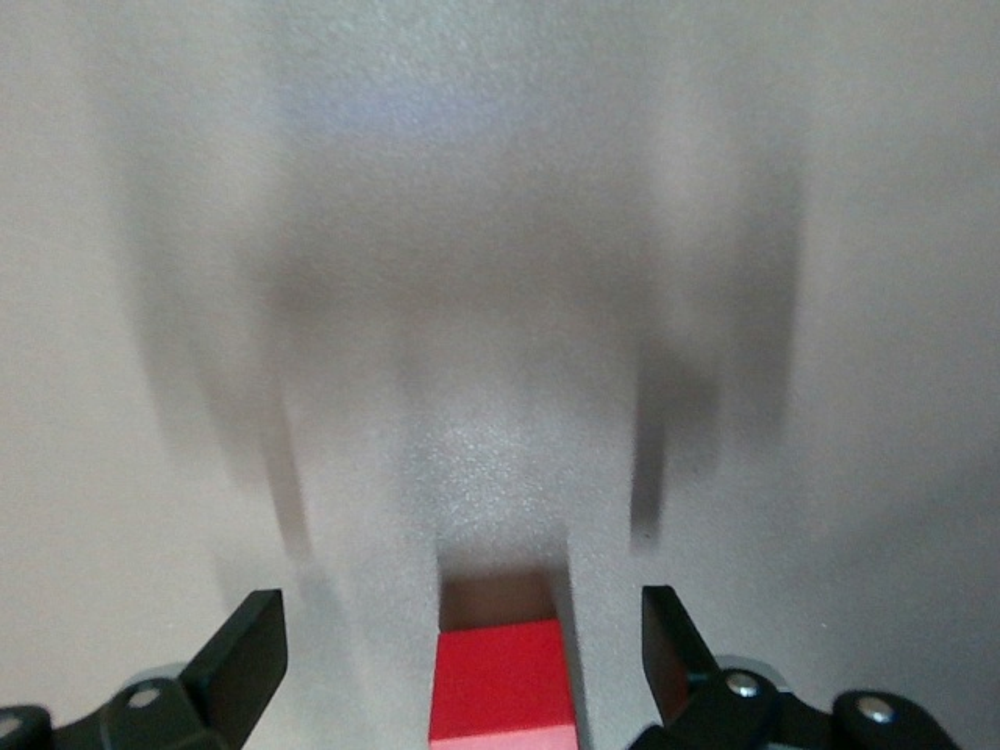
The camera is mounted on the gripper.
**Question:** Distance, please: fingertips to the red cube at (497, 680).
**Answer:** 0.023 m

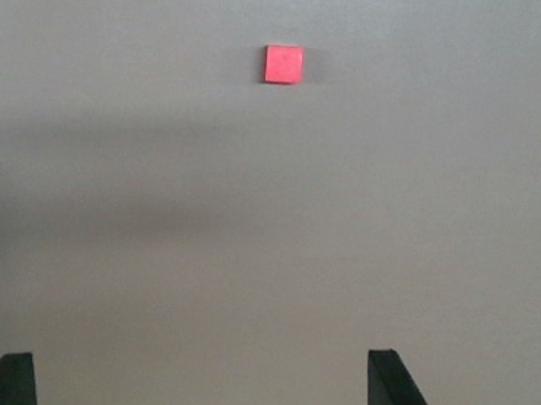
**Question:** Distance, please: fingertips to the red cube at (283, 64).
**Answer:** 0.425 m

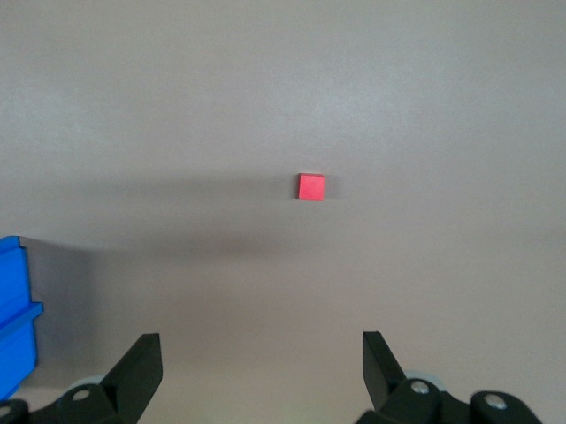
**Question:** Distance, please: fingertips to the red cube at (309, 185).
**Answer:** 0.352 m

